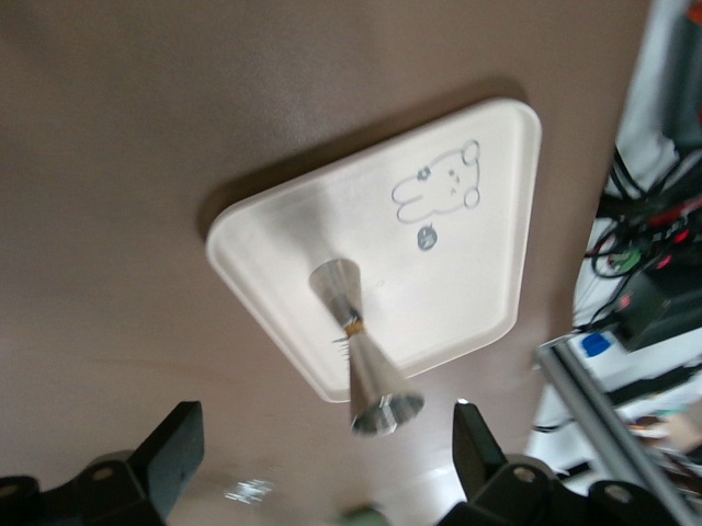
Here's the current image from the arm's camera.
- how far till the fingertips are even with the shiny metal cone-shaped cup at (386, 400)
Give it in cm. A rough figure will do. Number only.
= 6
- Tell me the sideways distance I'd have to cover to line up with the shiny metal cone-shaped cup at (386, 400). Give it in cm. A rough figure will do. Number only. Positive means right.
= +3
